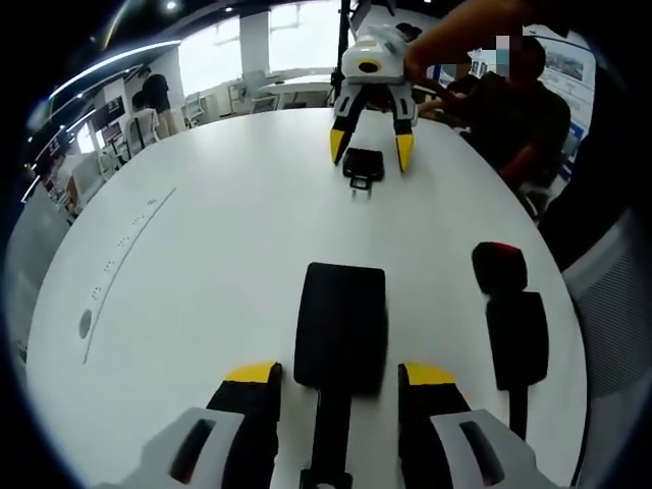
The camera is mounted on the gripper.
1. Depth of pixel column 425, row 149 minus depth of pixel column 280, row 358 in cm?
20.6
2. Depth of pixel column 360, row 201 minus depth of pixel column 392, row 362 in cm?
9.9
3. Depth of pixel column 479, row 150 minus depth of pixel column 383, row 288 in cm?
57.0
4. Pixel column 374, row 133 — depth in cm?
36.7
5. How long would a straight line from pixel column 280, row 358 to pixel column 383, row 288 be in cm?
8.1
6. Please give distance of pixel column 479, row 150 from pixel column 374, row 133. Use cm.
68.3
